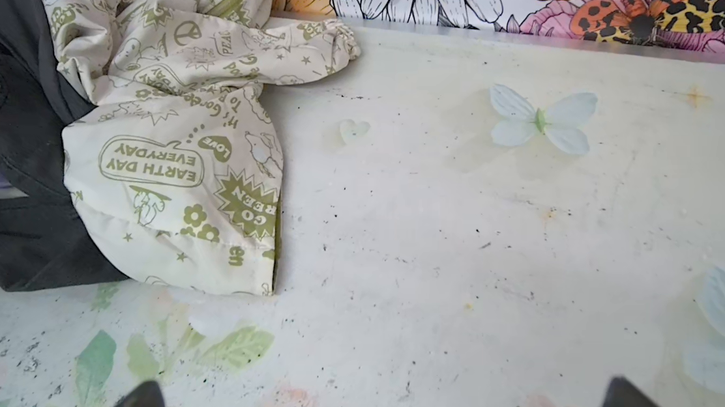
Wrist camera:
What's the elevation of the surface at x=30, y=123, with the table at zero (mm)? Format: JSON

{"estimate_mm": 84}

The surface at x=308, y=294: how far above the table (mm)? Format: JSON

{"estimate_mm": 0}

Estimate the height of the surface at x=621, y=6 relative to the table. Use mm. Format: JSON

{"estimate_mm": 25}

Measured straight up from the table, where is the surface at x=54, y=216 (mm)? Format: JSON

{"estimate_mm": 26}

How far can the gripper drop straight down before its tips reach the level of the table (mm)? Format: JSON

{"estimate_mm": 214}

